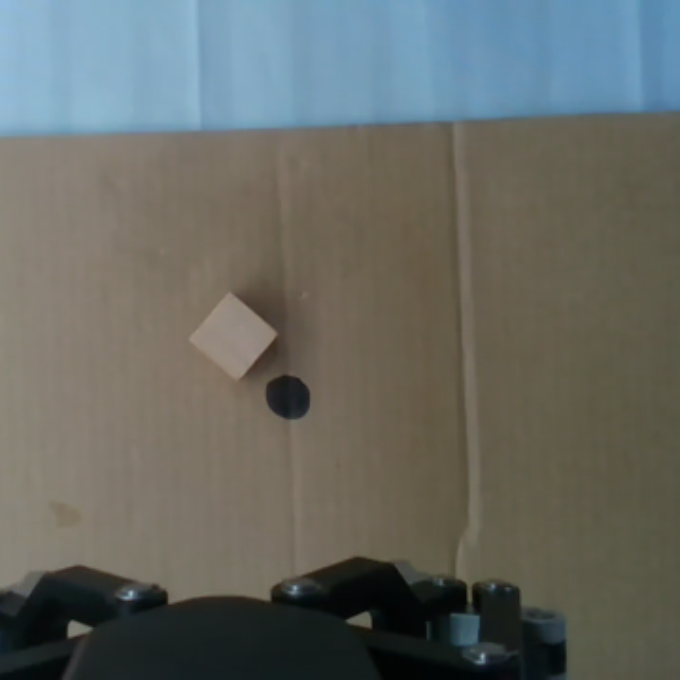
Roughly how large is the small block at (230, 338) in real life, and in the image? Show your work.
True size ≈ 2.9 cm
Edge pixels: (213, 359), (254, 312)
Size in pixels = √((254 − 213)² + (359 − 312)²) = 62 px
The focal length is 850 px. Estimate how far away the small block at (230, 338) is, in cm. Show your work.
Depth = focal length × true size ÷ size in pixels = 850 × 2.9 ÷ 62 = 39.8 cm
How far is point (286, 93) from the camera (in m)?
0.415
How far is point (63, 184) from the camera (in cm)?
40.9
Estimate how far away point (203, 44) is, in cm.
41.5
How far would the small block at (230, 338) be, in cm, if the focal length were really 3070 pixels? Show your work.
Depth = focal length × true size ÷ size in pixels = 3070 × 2.9 ÷ 62 = 143.6 cm
